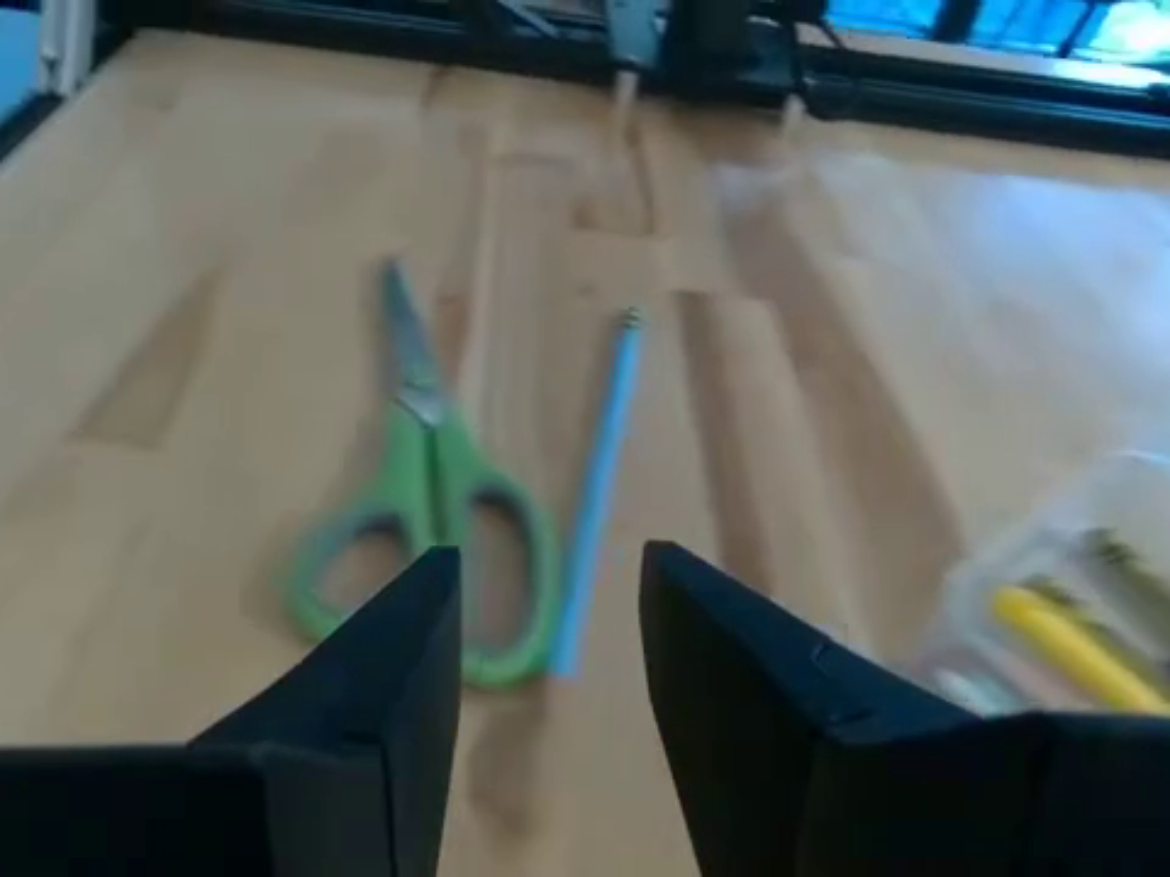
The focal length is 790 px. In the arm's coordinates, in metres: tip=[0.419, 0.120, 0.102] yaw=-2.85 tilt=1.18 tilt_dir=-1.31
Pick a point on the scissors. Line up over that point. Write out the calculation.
Scissors: at (420, 527)
Spot straight below the gripper: (489, 858)
Error right in the image ≈ -0.021 m
Error up in the image ≈ 0.094 m
Image right, in the arm's axes = (cos(yaw), sin(yaw)) = (cos(-2.85), sin(-2.85)) = (-0.958, -0.287)
Image up, in the arm's axes = (-sin(yaw), cos(yaw)) = (0.287, -0.958)
Move = error right · image right + error up · image up = -0.021 · (-0.958, -0.287) + 0.094 · (0.287, -0.958) = (0.047, -0.084) m
New position = tip + move = (0.419, 0.120) + (0.047, -0.084) = (0.466, 0.036) m
Length of the move = √(0.047² + (-0.084)²) = 0.096 m
Lined up already (within 0.02 m)? 0.096 ≥ 0.02, so no
